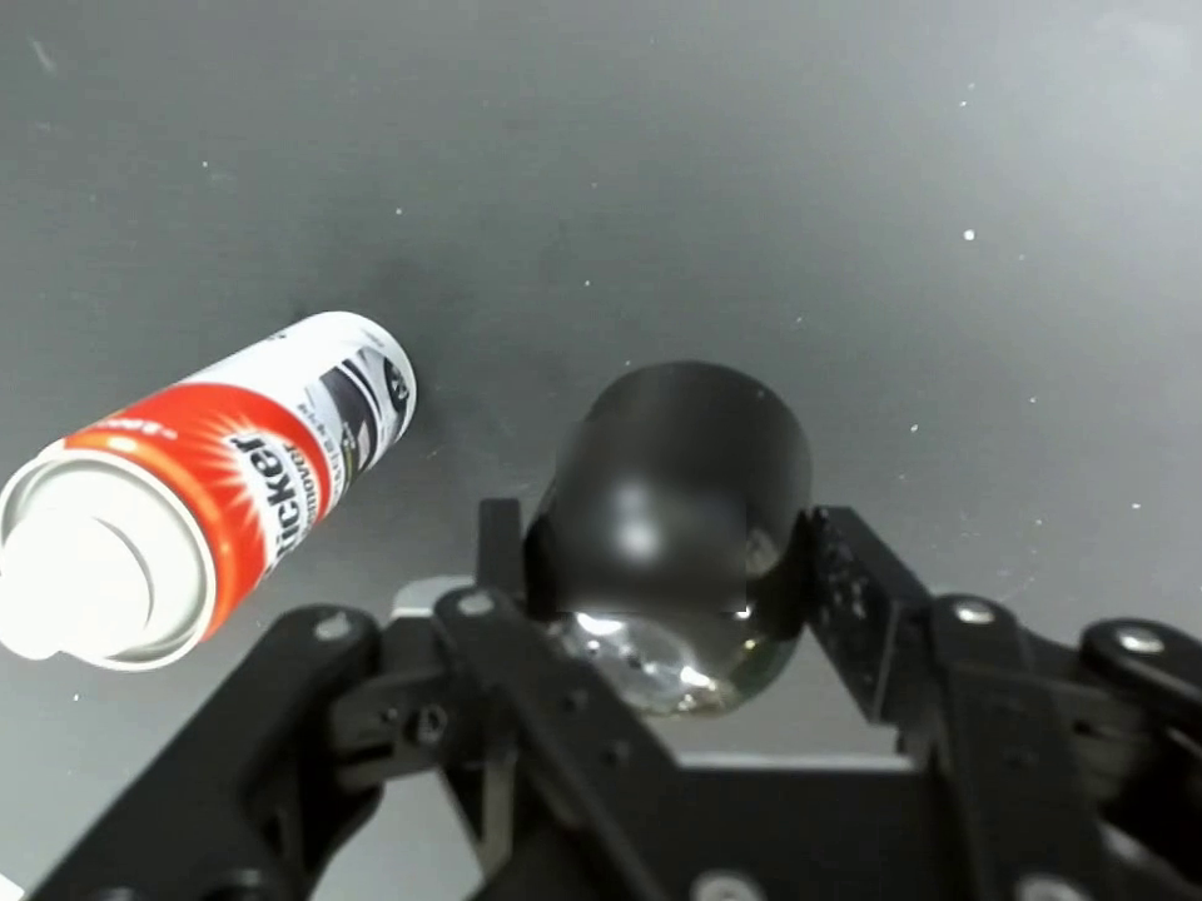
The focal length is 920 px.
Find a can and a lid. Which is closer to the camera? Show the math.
Can: pixel (234, 476), depth ≈ 20.3 cm
Lid: pixel (681, 502), depth ≈ 15.1 cm
Depths: 15.1 < 20.3
Closer to the camera: lid
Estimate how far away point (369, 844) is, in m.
0.41
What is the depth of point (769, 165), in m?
0.28
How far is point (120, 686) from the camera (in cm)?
39.9
